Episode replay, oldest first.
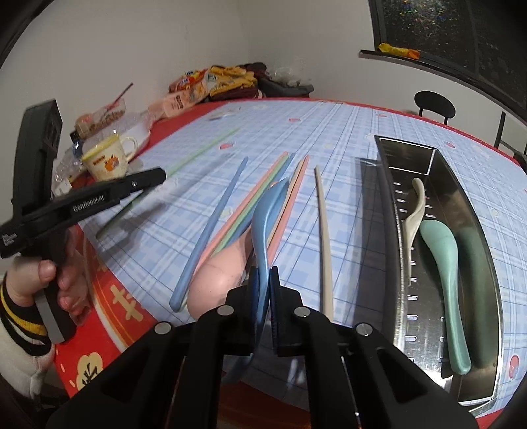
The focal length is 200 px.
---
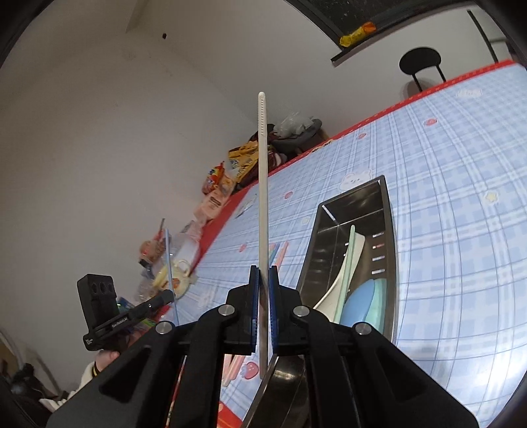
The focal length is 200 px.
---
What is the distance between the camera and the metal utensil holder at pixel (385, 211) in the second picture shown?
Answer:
Approximately 16.1 centimeters
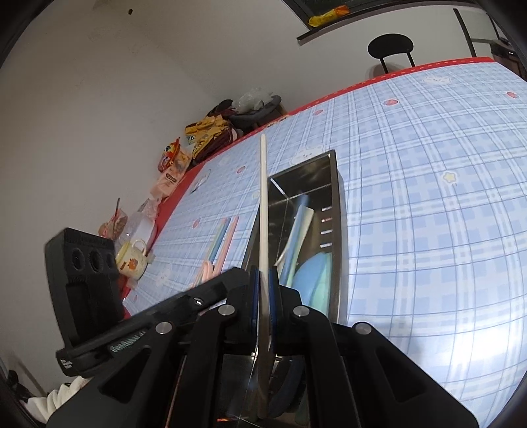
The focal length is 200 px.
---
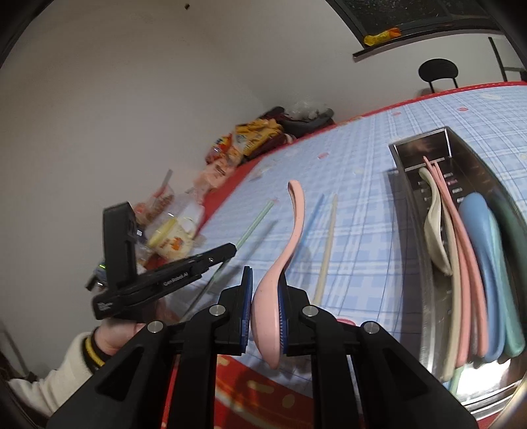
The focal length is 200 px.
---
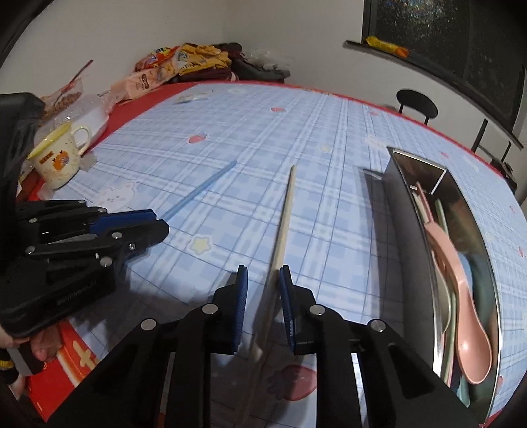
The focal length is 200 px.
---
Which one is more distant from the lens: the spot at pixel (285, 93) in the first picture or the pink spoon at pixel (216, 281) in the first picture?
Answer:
The spot at pixel (285, 93) in the first picture
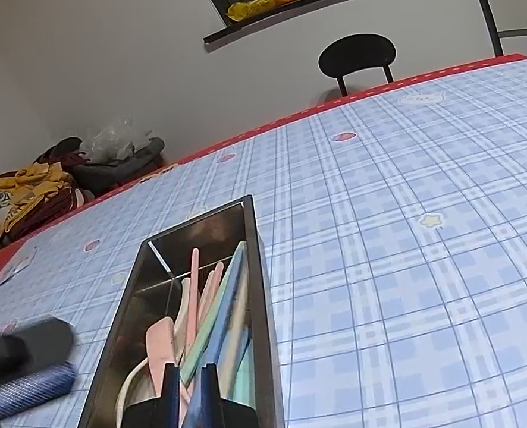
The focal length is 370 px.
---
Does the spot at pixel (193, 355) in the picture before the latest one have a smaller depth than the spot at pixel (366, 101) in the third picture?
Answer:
Yes
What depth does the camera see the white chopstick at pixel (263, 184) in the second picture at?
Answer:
Approximately 11.7 centimeters
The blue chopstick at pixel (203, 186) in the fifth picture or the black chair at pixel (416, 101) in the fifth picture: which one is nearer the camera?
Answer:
The blue chopstick
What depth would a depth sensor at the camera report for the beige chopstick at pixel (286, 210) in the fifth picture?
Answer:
Approximately 17.2 centimeters
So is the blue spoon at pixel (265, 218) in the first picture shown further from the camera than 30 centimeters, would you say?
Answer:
No
